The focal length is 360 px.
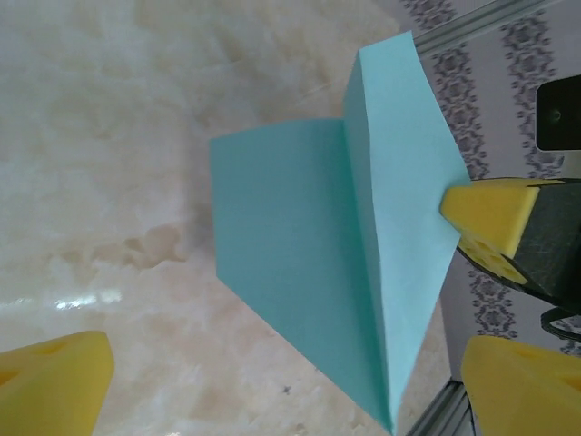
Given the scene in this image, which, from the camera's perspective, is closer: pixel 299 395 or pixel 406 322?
pixel 406 322

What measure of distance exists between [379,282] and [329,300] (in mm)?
29

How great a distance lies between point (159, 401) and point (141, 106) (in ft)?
0.633

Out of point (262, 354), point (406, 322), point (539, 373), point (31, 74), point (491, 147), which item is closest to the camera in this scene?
point (539, 373)

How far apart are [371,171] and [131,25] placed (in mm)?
204

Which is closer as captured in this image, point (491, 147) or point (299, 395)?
point (299, 395)

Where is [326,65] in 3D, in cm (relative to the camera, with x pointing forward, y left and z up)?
(46.3, -5.4, 20.2)

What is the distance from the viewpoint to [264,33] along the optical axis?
36.7cm

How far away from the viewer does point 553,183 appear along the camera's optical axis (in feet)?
0.496

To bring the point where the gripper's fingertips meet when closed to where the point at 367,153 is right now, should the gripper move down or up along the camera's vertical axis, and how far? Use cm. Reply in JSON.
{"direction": "up", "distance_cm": 6.4}

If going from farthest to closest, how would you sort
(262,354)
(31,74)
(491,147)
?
(491,147) > (262,354) > (31,74)

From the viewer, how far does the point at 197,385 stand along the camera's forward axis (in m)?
0.245

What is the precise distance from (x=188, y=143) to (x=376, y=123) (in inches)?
6.28

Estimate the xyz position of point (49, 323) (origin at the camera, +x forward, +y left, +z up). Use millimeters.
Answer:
(183, 122, -53)

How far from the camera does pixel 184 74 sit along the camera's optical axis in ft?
0.908

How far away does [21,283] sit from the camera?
0.176 m

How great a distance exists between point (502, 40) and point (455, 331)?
1.947ft

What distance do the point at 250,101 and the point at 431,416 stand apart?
0.548 meters

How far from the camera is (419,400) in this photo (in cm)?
53.7

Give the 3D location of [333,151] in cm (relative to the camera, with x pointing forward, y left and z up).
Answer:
(19.2, -2.6, 3.8)

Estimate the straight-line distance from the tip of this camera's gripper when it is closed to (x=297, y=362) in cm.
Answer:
25.5

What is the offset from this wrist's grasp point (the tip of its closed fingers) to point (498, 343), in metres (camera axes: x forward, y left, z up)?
(-0.011, -0.049, 0.006)

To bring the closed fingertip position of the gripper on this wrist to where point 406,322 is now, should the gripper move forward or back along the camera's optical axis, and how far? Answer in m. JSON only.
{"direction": "forward", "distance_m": 0.065}

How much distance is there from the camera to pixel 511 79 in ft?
2.255

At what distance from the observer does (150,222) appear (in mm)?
236

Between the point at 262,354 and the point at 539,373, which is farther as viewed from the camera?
the point at 262,354

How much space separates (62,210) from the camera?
19.5cm
